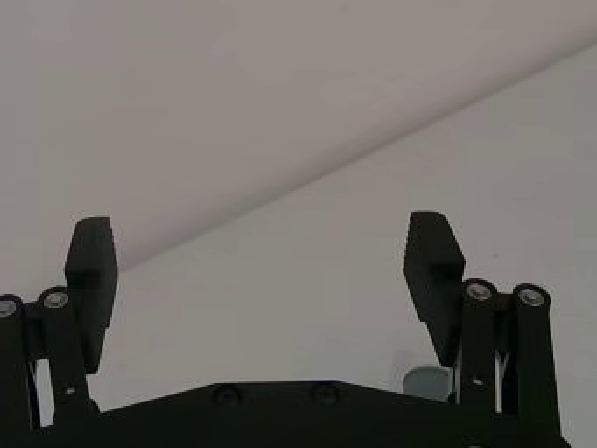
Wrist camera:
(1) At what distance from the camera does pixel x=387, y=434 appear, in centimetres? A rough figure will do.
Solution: 11 centimetres.
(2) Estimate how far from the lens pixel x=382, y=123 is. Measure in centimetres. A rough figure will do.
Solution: 51 centimetres.
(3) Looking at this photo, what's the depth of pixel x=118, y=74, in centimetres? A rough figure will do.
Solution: 40 centimetres.
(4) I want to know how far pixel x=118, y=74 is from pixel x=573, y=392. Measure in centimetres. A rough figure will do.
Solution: 29 centimetres.
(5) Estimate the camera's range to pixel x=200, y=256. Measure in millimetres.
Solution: 447 millimetres.
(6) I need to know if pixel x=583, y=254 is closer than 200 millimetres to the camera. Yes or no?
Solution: No.
